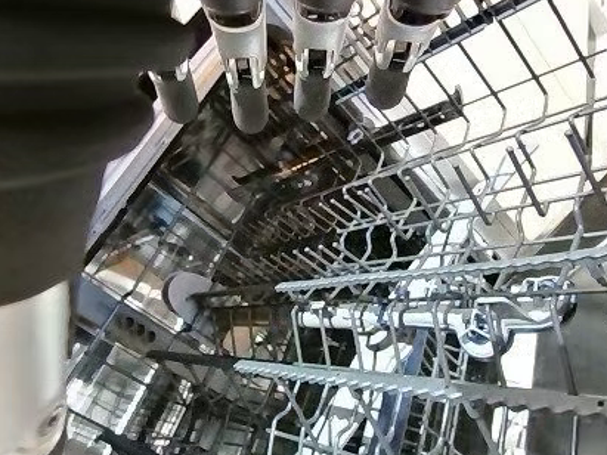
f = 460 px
- lens-to-pixel <318, 219> distance: 58.3 centimetres
- d(pixel <9, 263>, pixel <84, 235>): 1.2 centimetres
- 3D dist pixel <142, 99> to pixel <188, 114>: 11.1 centimetres
- camera range to pixel <84, 235>: 6.9 centimetres
